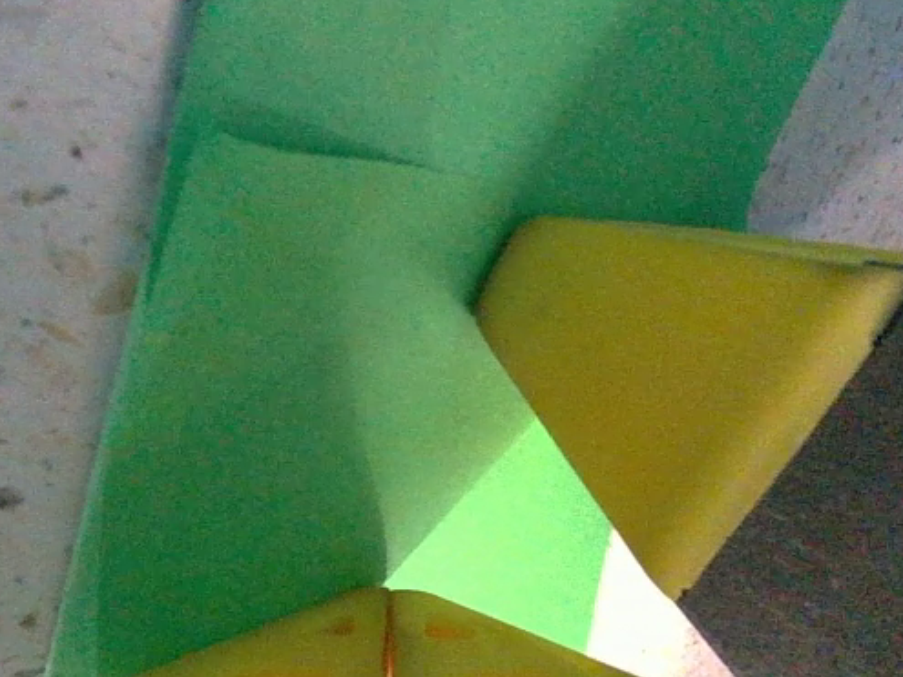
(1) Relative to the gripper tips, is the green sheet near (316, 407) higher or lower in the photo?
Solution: higher
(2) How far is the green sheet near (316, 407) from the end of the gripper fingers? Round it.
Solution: roughly 3 centimetres
